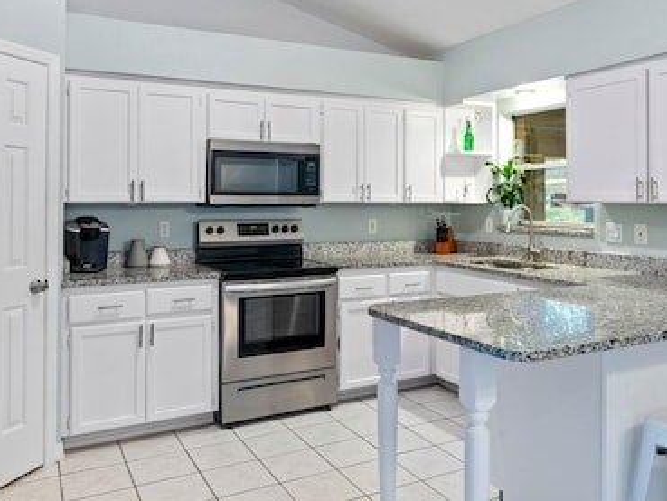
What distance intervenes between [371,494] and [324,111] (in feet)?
7.92

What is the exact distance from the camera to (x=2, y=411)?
287 centimetres

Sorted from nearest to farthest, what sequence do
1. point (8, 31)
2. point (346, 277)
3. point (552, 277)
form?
1. point (8, 31)
2. point (552, 277)
3. point (346, 277)

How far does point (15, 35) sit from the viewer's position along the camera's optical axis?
2806mm

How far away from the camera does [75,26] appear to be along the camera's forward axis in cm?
334

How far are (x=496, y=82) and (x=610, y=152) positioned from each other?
1.03m

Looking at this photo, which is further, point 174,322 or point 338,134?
point 338,134

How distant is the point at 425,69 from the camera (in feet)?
14.4

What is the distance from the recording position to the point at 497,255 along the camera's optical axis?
4.40 m

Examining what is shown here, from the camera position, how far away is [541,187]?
167 inches

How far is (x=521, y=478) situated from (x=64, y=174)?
2.71m

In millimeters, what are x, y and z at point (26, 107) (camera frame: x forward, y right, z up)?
(2883, -1433, 673)

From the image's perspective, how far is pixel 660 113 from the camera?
2898 mm

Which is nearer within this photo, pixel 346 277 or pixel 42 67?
pixel 42 67

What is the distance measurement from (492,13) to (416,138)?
3.37 ft

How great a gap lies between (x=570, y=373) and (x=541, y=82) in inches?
83.6

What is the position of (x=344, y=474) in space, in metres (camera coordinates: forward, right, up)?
(2.95, 0.06, -1.04)

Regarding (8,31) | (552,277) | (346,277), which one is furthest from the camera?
(346,277)

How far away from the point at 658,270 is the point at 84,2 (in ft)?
12.3

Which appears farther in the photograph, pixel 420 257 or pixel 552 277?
pixel 420 257

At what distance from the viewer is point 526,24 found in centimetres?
364

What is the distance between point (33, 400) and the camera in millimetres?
3040

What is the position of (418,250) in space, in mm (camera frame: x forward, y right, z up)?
(4785, 672, 7)
